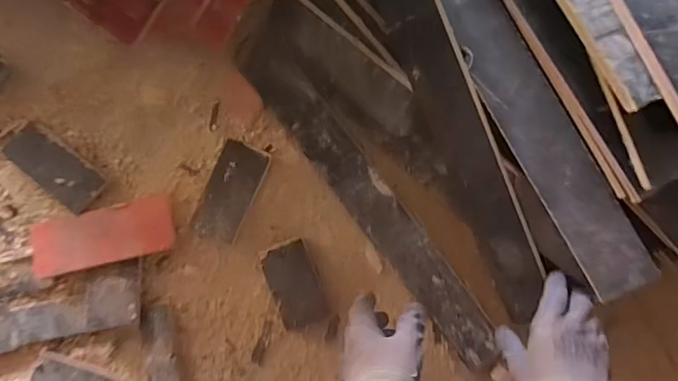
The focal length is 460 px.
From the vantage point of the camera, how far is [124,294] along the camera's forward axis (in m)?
0.612

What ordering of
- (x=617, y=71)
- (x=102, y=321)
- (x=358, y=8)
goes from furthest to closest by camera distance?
1. (x=102, y=321)
2. (x=358, y=8)
3. (x=617, y=71)

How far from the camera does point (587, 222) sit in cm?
45.7

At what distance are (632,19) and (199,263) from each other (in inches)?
21.57

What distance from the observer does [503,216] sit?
510mm

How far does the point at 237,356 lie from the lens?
62.4 cm

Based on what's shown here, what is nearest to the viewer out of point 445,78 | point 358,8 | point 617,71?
point 617,71

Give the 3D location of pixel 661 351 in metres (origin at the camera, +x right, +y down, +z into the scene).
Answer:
(0.434, 0.216, 0.582)

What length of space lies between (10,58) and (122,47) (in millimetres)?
160

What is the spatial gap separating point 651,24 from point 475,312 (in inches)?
14.84

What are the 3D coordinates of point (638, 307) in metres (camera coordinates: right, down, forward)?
(0.402, 0.157, 0.586)

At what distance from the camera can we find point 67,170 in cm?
62.9

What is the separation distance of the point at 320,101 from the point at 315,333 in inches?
12.05

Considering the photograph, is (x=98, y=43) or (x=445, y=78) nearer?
(x=445, y=78)

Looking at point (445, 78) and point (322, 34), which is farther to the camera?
point (322, 34)

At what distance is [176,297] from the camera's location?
0.624 meters

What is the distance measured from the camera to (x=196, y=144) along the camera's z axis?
2.103ft

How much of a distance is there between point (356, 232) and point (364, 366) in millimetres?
221

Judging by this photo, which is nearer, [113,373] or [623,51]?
[623,51]

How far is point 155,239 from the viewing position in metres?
0.619

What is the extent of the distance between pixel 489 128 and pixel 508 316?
0.827 feet

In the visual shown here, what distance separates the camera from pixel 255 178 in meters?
0.618

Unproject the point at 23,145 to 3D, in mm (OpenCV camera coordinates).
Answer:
(-401, -57, 632)
